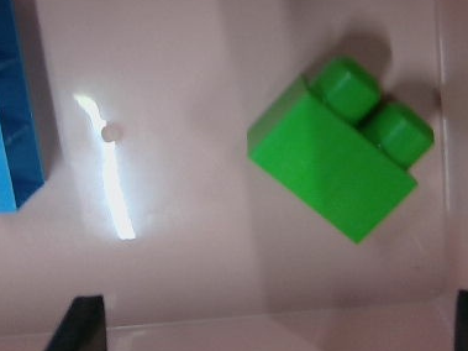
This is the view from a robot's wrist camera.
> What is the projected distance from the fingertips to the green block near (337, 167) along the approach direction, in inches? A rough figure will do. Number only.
3
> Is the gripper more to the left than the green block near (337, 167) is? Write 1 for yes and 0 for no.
1
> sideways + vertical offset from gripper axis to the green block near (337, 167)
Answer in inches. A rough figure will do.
right: 1; up: 1
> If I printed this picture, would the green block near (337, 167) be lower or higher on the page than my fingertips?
higher
